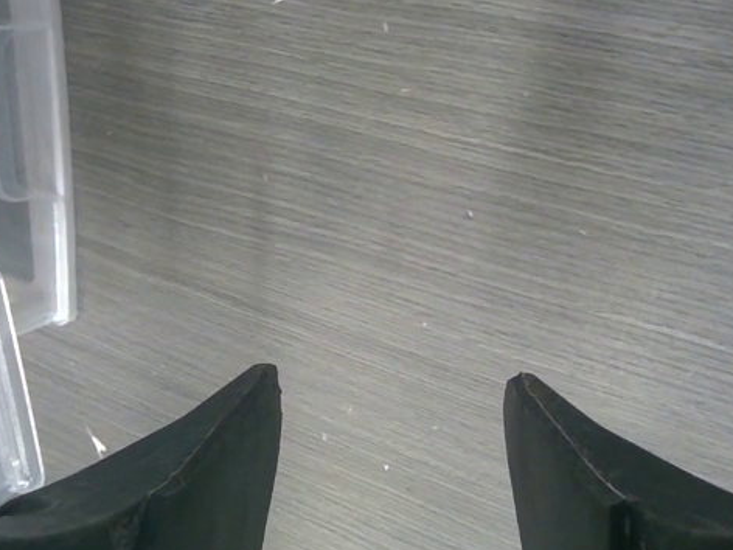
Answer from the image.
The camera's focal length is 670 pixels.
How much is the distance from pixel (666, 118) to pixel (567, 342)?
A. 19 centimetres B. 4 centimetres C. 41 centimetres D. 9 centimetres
D. 9 centimetres
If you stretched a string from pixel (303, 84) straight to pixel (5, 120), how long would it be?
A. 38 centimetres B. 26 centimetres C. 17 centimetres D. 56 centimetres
C. 17 centimetres
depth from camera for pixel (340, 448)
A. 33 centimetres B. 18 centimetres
A. 33 centimetres
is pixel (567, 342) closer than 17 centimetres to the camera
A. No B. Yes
A. No
